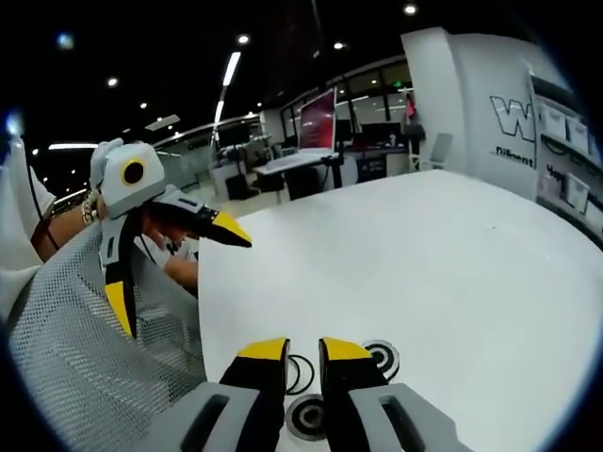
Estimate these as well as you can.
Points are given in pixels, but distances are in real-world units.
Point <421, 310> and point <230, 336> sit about twenty-three centimetres from each other.
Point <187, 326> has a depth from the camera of twenty-two centimetres.
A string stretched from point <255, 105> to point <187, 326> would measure four hundred ninety-nine centimetres.
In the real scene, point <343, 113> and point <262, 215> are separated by three hundred fifty-five centimetres, point to point.
